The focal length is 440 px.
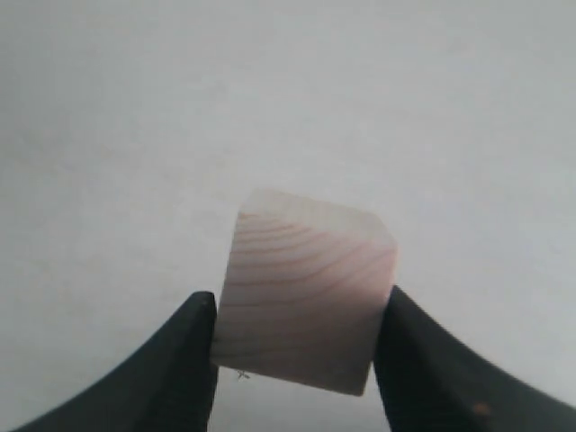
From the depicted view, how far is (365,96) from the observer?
26.6 centimetres

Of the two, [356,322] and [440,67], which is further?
[440,67]

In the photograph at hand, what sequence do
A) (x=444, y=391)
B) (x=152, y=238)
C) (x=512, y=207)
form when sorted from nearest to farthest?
(x=444, y=391)
(x=512, y=207)
(x=152, y=238)

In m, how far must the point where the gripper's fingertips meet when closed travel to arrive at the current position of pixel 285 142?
0.165

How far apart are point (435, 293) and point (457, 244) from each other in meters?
0.032

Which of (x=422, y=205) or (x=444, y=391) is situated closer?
(x=444, y=391)

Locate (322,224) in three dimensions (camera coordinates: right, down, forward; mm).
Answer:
(9, 6, 106)

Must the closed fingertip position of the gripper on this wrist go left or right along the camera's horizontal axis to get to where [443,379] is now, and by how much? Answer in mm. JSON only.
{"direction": "right", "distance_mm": 24}

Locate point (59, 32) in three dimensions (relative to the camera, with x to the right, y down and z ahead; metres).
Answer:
(-0.143, -0.105, 0.283)

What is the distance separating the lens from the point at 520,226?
259 mm

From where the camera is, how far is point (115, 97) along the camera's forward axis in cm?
28.1

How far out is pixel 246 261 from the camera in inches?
4.15

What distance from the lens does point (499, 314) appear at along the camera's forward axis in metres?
0.261

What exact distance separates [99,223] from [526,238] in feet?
0.848

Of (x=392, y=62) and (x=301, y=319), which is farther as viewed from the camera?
(x=392, y=62)

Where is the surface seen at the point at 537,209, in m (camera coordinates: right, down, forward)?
(0.145, 0.006, 0.258)

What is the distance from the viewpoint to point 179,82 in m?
0.276

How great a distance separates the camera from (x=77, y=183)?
0.285 m

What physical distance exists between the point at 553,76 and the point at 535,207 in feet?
0.247

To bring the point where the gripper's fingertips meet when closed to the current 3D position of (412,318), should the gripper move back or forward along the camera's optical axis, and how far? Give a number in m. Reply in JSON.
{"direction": "back", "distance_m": 0.023}

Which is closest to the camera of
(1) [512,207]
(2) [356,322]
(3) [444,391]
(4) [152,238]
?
(3) [444,391]

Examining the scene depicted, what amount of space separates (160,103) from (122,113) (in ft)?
0.083

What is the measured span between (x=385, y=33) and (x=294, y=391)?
222 mm

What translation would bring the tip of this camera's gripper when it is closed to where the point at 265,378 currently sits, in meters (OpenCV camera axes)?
(-0.014, 0.077, 0.155)

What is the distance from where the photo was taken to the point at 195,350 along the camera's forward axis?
98 mm

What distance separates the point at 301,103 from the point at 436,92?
79 mm

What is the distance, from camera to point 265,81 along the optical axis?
0.890ft
